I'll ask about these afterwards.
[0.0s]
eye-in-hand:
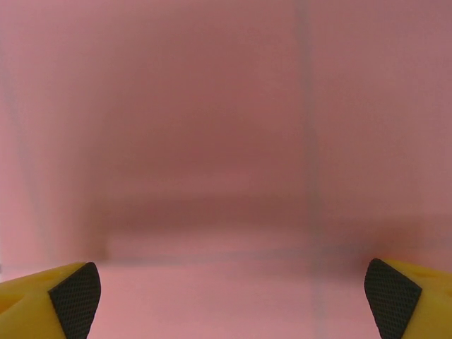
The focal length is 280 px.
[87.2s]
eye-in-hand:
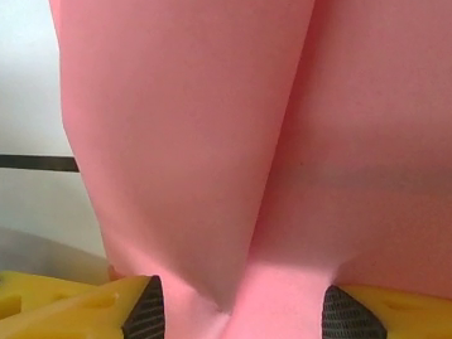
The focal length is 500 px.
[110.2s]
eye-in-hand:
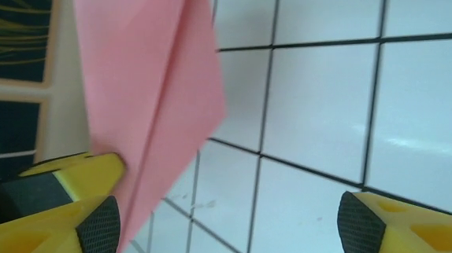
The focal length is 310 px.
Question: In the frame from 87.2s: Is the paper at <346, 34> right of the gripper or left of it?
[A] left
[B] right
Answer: [B] right

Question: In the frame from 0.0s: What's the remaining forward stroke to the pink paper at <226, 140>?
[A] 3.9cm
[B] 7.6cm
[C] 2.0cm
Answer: [C] 2.0cm

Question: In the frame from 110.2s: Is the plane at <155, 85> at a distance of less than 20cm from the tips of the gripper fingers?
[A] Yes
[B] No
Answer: [A] Yes

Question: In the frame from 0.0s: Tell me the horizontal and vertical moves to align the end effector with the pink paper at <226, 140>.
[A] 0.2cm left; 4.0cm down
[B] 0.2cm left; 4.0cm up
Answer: [B] 0.2cm left; 4.0cm up

